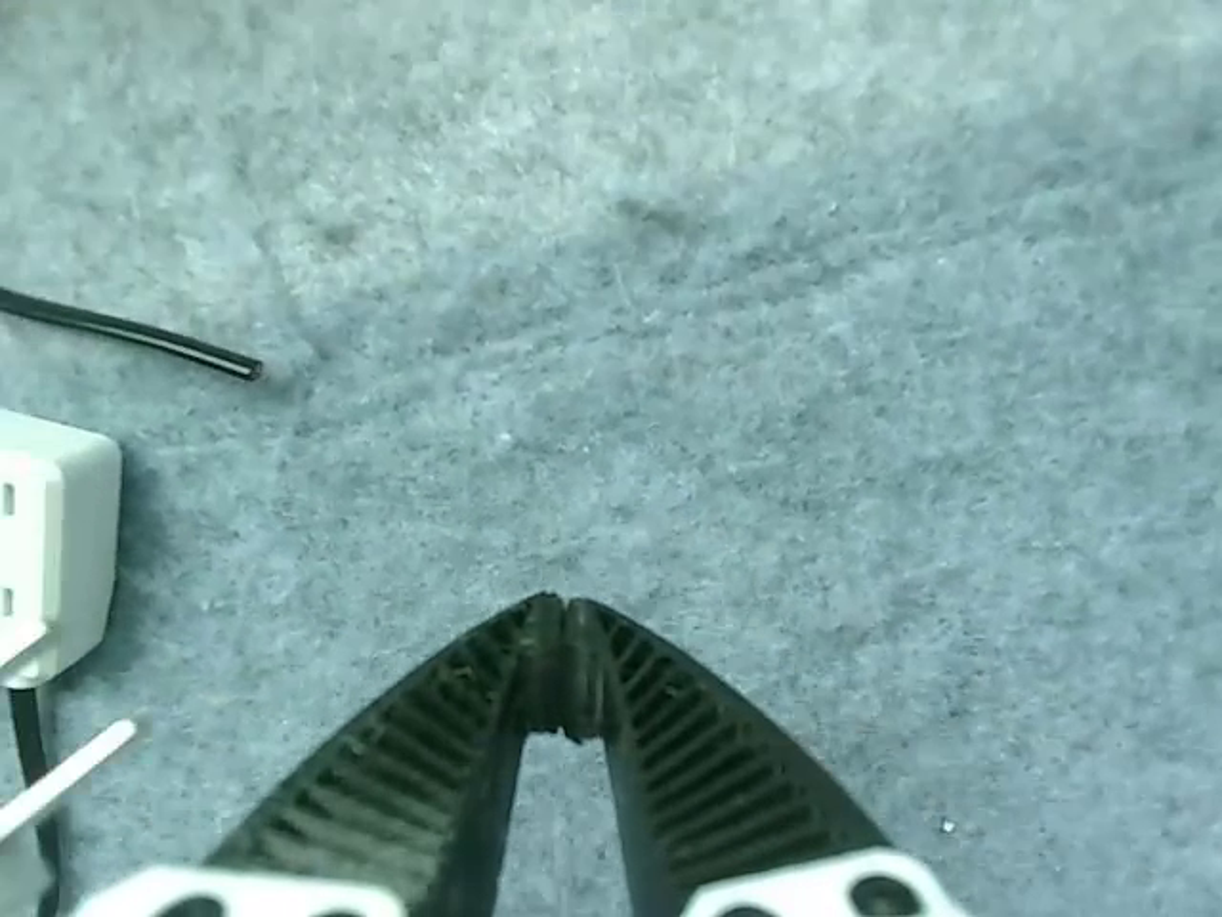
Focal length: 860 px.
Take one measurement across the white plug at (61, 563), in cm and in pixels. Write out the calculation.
Real size ~ 5.0 cm
Opposite edges: (61, 425), (61, 671)
Apparent size = 671 - 425 = 246 px
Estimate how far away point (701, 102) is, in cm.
16.2
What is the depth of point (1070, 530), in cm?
16.9
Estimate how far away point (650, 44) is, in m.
0.16
